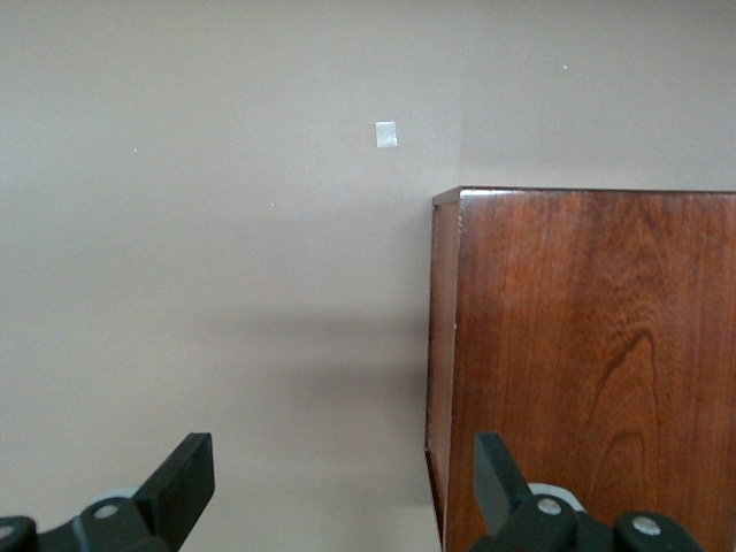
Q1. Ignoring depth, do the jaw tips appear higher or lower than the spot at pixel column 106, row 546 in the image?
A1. higher

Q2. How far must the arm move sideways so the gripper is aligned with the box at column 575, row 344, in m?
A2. right by 0.178 metres

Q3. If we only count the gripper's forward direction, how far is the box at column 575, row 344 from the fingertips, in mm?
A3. 202 millimetres

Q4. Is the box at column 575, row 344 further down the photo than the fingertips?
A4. no

